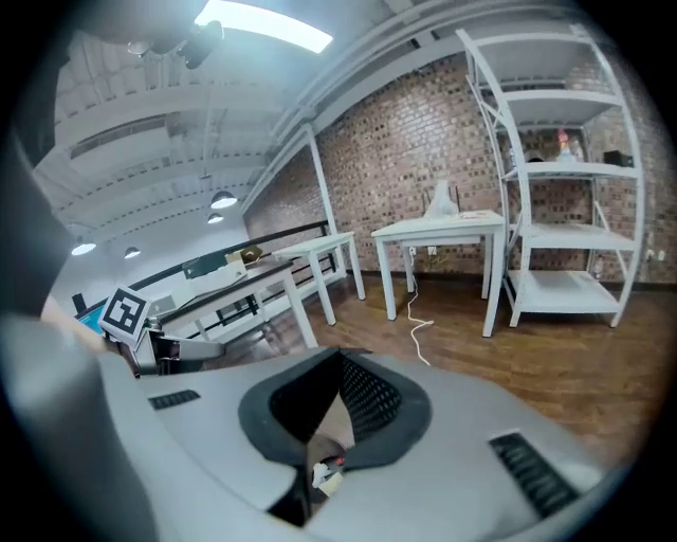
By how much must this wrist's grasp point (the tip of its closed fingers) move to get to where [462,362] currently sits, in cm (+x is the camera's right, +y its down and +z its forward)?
(71.1, 48.6, 60.5)

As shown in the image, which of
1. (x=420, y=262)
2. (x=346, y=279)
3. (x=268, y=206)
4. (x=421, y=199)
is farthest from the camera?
(x=268, y=206)

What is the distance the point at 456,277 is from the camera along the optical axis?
1.524 meters

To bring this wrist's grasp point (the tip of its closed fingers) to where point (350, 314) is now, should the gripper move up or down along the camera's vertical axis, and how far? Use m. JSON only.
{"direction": "down", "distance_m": 0.398}

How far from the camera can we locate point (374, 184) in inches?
71.16

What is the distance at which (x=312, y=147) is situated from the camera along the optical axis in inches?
79.87

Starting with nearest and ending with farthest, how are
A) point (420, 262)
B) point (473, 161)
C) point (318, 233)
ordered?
point (473, 161)
point (420, 262)
point (318, 233)

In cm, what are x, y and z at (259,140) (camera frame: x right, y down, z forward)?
(-142.8, -227.7, 219.8)

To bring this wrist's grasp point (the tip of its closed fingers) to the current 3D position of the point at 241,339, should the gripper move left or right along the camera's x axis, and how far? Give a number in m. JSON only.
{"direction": "left", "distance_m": 1.080}

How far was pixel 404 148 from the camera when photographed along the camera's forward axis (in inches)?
55.04

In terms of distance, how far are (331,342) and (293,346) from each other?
34.2cm

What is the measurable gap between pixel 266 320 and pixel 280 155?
2959 millimetres

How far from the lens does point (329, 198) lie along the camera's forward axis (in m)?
2.396

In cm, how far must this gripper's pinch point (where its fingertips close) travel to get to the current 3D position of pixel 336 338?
126.1

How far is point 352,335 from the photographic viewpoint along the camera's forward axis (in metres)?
1.246

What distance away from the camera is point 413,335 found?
3.472 feet

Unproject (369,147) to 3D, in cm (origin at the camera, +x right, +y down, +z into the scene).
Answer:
(35.0, -146.0, 164.1)

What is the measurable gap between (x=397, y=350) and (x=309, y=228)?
195.9 centimetres

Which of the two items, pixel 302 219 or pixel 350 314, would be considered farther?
pixel 302 219

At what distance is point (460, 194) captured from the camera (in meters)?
1.231

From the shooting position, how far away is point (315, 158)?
6.829ft

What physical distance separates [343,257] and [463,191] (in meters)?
1.860

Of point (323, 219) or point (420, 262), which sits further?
point (323, 219)

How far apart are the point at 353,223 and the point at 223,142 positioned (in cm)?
270.6

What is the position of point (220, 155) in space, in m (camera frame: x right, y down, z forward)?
(-2.458, -2.337, 2.405)

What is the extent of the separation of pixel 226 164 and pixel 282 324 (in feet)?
11.181

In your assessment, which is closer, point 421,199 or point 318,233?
point 421,199
